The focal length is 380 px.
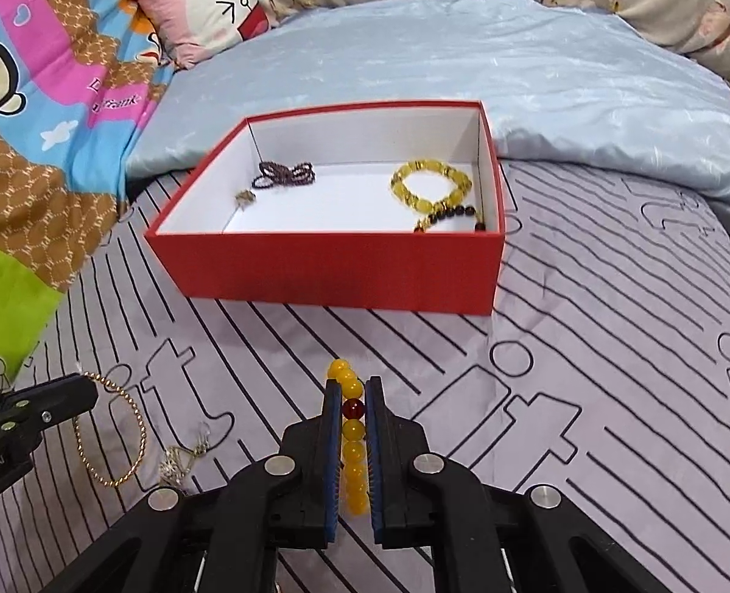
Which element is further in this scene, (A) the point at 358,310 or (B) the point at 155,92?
(B) the point at 155,92

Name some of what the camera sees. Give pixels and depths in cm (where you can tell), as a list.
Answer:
- light blue quilt (475,67): 43.5 cm
- yellow bead bracelet (432,185)
- dark purple bead strand (286,175)
- orange bead bracelet (353,438)
- red box (341,271): 21.7 cm
- gold chain bracelet (109,432)

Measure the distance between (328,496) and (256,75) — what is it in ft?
2.07

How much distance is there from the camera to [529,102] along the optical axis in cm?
34.3

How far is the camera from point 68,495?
17.2 centimetres

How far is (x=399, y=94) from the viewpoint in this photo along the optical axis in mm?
388

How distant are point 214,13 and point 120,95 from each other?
1.300 ft

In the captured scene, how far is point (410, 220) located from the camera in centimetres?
29.2

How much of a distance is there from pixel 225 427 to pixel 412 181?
251mm

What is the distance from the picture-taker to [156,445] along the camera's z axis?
196 millimetres

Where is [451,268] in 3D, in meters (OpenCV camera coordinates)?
(0.046, -0.015, 0.199)

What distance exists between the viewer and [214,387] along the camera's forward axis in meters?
0.22

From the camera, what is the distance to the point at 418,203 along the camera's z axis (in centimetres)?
29.5

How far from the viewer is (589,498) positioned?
14.5 cm

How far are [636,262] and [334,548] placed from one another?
276 millimetres

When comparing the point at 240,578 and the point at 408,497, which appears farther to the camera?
the point at 408,497

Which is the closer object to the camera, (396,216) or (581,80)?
(396,216)

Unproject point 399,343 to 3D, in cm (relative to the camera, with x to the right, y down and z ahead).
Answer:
(2.0, 2.8, 22.2)
